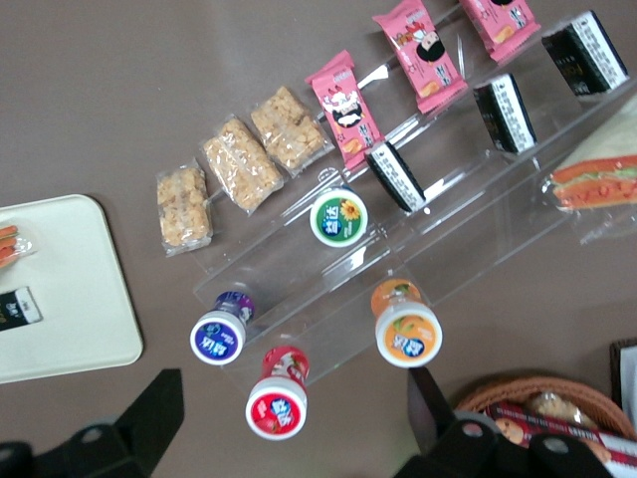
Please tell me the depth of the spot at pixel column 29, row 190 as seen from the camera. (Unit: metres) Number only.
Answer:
0.539
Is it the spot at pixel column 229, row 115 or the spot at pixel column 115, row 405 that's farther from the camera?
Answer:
spot at pixel column 115, row 405
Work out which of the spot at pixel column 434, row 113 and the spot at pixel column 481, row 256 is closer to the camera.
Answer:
spot at pixel column 434, row 113
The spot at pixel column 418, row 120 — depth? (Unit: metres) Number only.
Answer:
0.499
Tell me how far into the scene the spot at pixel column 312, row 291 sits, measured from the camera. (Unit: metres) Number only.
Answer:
0.538
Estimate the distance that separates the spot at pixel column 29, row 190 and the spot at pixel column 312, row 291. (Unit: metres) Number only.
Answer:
0.426
